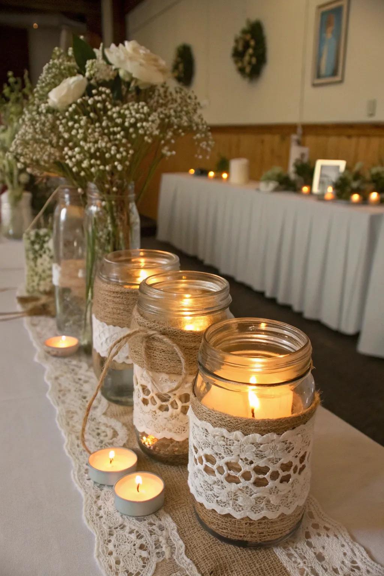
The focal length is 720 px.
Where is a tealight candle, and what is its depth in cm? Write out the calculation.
Location: (139, 494)
Edges: (114, 500), (164, 487)
Size in pixels = √((164 − 114)² + (500 − 487)²) = 52 px
Actual size ≈ 3.8 cm
Depth = focal length × actual size ÷ size in pixels = 720 × 3.8 ÷ 52 = 52.6 cm
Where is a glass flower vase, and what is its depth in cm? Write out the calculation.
Location: (106, 236)
Edges: (83, 344), (129, 183)
Size in pixels = √((129 − 83)² + (344 − 183)²) = 167 px
Actual size ≈ 16.8 cm
Depth = focal length × actual size ÷ size in pixels = 720 × 16.8 ÷ 167 = 72.4 cm
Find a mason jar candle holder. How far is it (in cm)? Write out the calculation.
Location: (252, 430)
Edges: (247, 546), (255, 320)
Size in pixels = √((255 − 247)² + (546 − 320)²) = 226 px
Actual size ≈ 15.2 cm
Depth = focal length × actual size ÷ size in pixels = 720 × 15.2 ÷ 226 = 48.4 cm
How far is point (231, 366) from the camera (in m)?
0.476
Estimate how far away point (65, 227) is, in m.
0.773
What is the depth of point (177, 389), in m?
0.538
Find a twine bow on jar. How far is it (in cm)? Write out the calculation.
Location: (117, 350)
Edges: (81, 428), (167, 337)
Size in pixels = √((167 − 81)² + (428 − 337)²) = 125 px
Actual size ≈ 9.3 cm
Depth = focal length × actual size ÷ size in pixels = 720 × 9.3 ÷ 125 = 53.6 cm
